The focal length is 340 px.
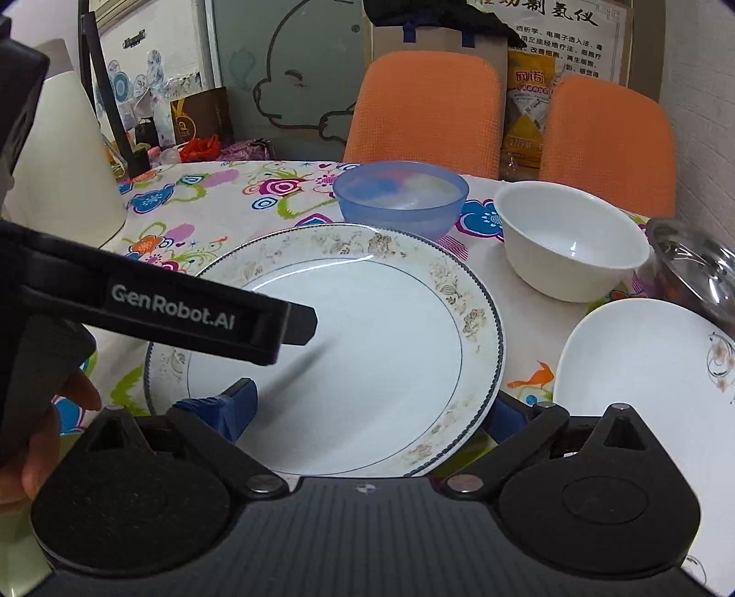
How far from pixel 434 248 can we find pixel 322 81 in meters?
1.390

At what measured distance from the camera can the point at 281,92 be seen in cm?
130.4

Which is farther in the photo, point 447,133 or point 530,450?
point 447,133

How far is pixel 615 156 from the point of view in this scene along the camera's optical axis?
592 millimetres

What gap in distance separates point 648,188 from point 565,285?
72.3 cm

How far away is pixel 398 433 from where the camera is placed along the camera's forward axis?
130mm

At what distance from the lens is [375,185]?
286 millimetres

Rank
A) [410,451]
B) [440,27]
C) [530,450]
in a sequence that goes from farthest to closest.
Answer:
[440,27] > [410,451] > [530,450]

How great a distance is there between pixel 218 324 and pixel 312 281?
110 millimetres

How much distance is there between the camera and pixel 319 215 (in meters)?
0.303

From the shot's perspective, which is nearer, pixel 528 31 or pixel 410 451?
pixel 410 451

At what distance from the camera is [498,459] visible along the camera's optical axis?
0.213 feet

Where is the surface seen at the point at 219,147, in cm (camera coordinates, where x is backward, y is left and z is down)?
(-128.5, 64.0, -66.3)

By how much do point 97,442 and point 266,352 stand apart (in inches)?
2.28

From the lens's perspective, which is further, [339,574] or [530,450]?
[530,450]

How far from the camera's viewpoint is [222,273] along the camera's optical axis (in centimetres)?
19.1

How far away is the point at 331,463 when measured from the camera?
12.3cm

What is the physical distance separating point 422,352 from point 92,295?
0.136 meters

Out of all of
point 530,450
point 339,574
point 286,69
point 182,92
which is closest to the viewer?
point 339,574

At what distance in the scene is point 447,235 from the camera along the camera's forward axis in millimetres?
272

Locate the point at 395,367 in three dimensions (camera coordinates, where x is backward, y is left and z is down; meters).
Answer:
(-0.157, -0.013, 0.031)

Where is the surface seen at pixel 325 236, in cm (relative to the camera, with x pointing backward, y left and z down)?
(-21.4, 2.7, -4.1)

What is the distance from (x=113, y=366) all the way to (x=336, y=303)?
0.158 meters
